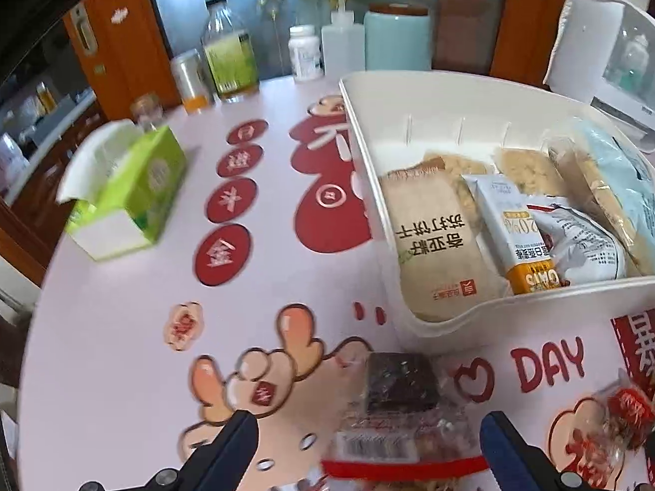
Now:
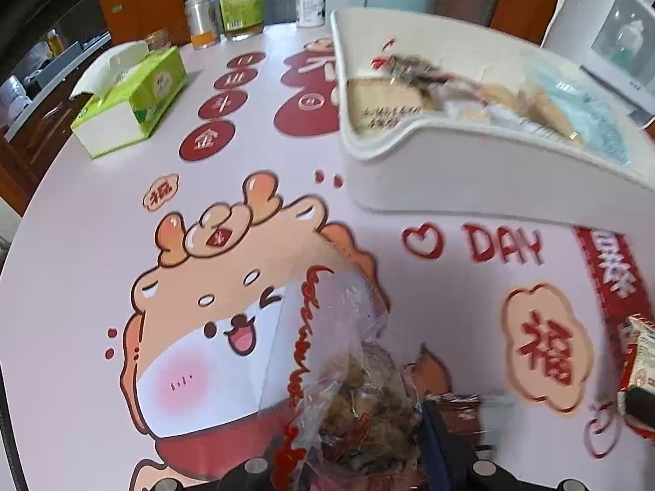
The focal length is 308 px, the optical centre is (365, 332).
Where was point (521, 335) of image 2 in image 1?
[565, 457]
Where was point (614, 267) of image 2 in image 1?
[647, 350]
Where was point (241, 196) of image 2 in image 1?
[278, 340]
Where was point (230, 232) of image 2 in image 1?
[275, 387]
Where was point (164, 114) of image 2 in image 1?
[168, 211]
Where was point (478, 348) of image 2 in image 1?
hidden
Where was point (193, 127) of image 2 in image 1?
[204, 234]
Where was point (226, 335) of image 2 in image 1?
out of view
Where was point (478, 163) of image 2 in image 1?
[536, 315]
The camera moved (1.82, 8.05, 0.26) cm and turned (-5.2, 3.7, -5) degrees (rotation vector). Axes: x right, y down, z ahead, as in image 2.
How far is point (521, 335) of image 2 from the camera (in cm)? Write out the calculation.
Match in image 1: (565, 457)
Lens distortion: too large to triangulate
Estimated depth ≈ 18.3 cm
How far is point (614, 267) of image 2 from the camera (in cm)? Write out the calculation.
Match in image 1: (647, 350)
Lens distortion: too large to triangulate
Estimated depth ≈ 21.3 cm
